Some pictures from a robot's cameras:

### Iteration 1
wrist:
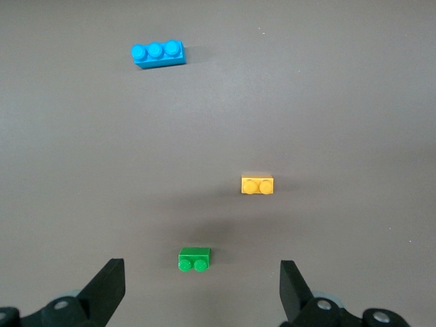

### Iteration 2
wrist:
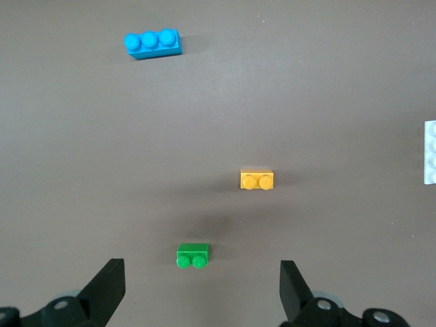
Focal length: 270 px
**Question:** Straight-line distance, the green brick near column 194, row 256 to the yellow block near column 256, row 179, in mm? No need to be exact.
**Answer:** 199

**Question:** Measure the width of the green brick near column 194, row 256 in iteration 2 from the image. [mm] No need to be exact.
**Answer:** 65

